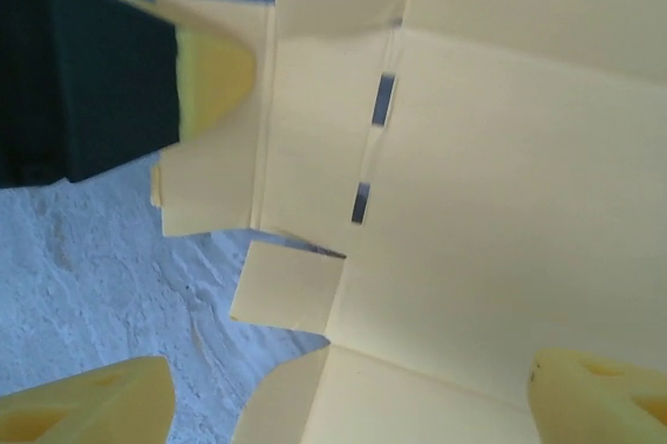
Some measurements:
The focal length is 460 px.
gripper axis vs the paper box at (514,205): inside 0.026 meters? Answer in JSON. -> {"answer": false}
Forward gap along the gripper's axis between gripper tips and the paper box at (514,205) in metres? Answer in JSON. -> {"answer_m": 0.084}
